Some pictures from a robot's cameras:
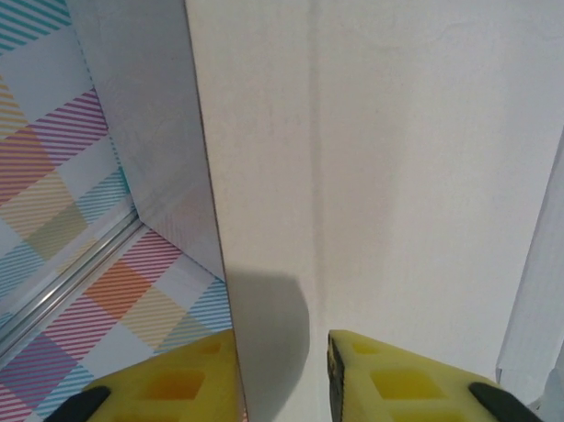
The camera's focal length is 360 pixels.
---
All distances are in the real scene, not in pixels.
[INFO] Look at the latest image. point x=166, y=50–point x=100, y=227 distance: 17.9 inches.
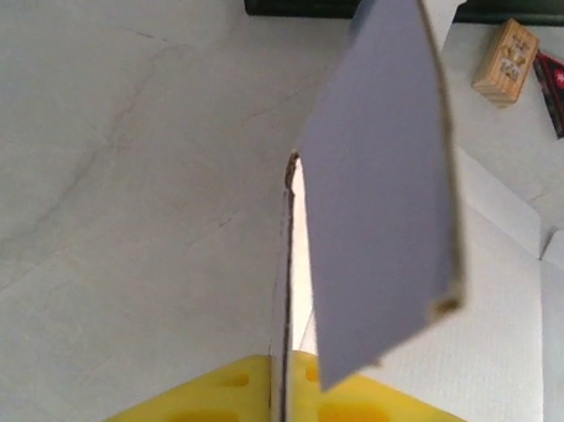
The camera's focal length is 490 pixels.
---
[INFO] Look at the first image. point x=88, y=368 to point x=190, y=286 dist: 8.5 inches.
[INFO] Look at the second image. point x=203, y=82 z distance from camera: 10.8 inches.
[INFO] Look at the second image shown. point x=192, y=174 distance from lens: 10.3 inches.
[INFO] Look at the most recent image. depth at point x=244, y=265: 10.3 inches.
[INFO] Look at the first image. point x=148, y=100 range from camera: 14.9 inches.
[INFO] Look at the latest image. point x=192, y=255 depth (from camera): 10.0 inches.
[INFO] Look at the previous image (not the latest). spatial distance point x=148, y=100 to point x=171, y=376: 14.2 inches.
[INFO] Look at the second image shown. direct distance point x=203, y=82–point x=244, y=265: 4.2 inches.
